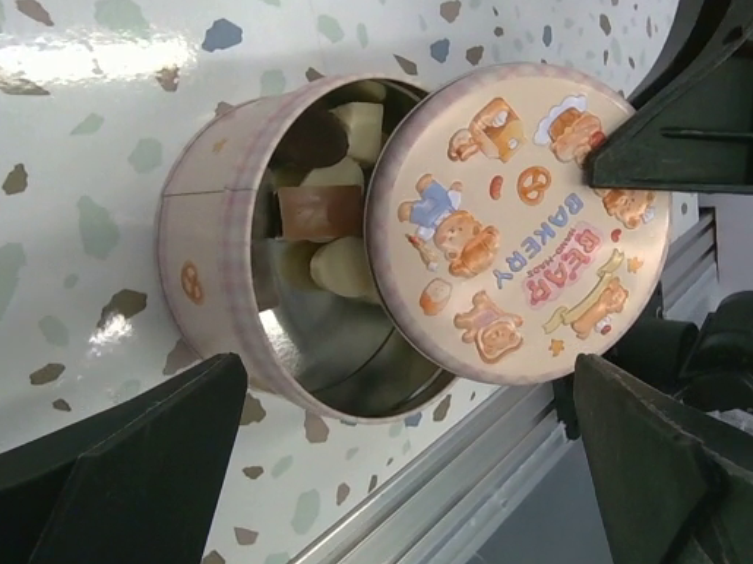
(1) fingers to the lid how far
In meters, please.
Solution: Approx. 0.097 metres
